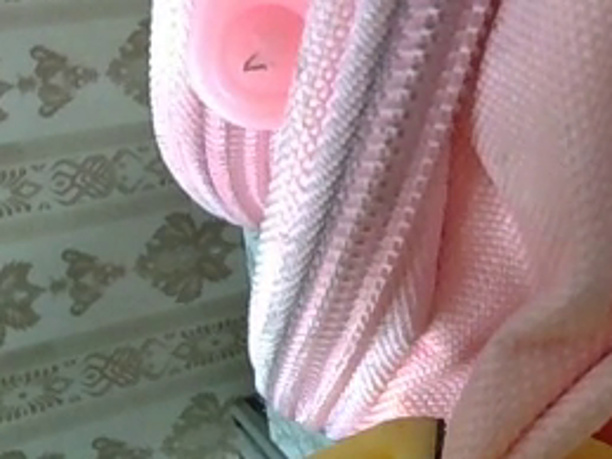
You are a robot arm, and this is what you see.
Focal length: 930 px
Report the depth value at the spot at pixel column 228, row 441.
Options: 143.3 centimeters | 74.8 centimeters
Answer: 74.8 centimeters
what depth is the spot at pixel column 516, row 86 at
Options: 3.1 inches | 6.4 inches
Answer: 3.1 inches
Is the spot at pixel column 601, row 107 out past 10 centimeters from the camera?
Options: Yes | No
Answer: No
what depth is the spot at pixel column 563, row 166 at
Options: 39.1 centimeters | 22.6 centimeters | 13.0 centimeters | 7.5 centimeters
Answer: 7.5 centimeters
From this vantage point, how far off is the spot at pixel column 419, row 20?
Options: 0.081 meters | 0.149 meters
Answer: 0.081 meters
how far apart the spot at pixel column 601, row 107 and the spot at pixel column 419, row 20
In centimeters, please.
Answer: 1.9 centimeters
